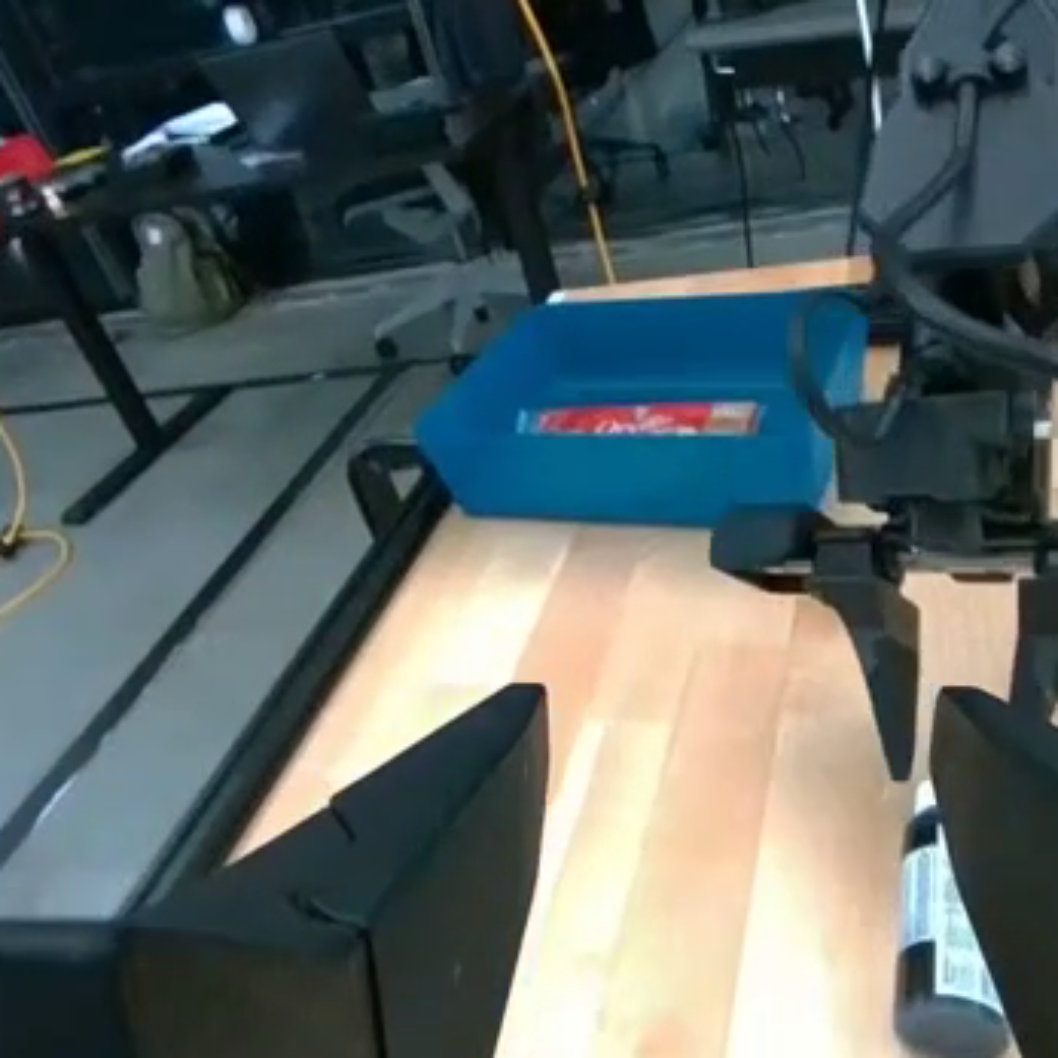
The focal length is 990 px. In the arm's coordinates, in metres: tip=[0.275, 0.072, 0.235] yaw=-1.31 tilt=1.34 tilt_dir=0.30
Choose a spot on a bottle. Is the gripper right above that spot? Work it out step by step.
Bottle: pixel (946, 952)
Spot straight below the gripper: below the image
Error right in the image ≈ 0.045 m
Error up in the image ≈ 0.110 m
Image right, in the arm's axes = (cos(yaw), sin(yaw)) = (cos(-1.31), sin(-1.31)) = (0.258, -0.966)
Image up, in the arm's axes = (-sin(yaw), cos(yaw)) = (0.966, 0.258)
Move = error right × image right + error up × image up = 0.045 × (0.258, -0.966) + 0.110 × (0.966, 0.258) = (0.118, -0.015) m
New position = tip + move = (0.275, 0.072) + (0.118, -0.015) = (0.393, 0.057) m
Length of the move = √(0.118² + (-0.015)²) = 0.119 m
Lined up (within 0.02 m)? 0.119 ≥ 0.02, so no
